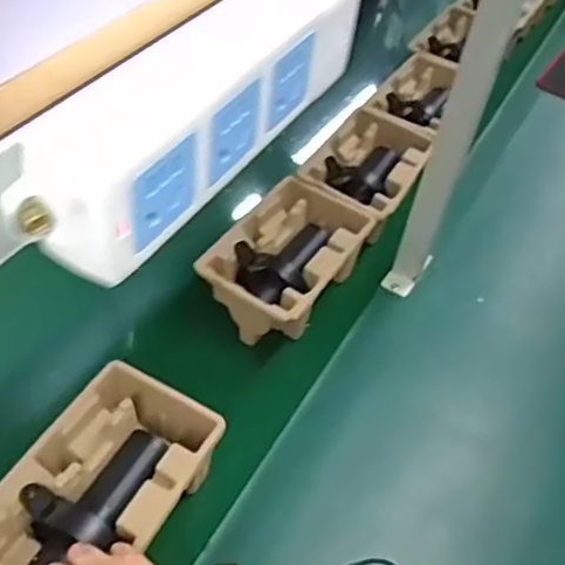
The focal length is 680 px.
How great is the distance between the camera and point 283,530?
73.2cm

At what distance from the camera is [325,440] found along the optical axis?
782 mm

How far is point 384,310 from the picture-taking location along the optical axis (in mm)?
945

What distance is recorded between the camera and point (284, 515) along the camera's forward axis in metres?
0.74

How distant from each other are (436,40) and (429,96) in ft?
0.60

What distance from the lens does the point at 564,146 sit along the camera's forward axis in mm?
1256

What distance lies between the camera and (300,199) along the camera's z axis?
0.92 m

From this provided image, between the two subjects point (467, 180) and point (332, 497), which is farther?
point (467, 180)

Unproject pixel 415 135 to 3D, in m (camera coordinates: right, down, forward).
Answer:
(0.206, -0.228, 1.046)

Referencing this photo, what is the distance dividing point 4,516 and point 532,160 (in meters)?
1.04

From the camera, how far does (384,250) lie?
3.114 ft

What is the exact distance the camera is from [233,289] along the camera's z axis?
0.82 m

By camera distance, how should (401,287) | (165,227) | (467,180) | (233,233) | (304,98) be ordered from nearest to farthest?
(165,227) → (304,98) → (233,233) → (401,287) → (467,180)

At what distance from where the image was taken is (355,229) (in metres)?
0.92

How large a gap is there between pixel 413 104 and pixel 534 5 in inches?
16.36

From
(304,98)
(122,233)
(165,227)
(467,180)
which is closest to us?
(122,233)

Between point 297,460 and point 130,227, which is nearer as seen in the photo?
point 130,227

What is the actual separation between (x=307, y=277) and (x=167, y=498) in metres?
0.32

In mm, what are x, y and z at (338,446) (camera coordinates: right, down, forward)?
(64, 186, 780)

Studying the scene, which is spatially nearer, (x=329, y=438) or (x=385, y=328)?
(x=329, y=438)

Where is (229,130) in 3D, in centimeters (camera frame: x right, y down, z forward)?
(-1.9, -5.5, 24.5)

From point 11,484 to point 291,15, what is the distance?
0.52m

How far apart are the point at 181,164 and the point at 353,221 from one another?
70.3cm
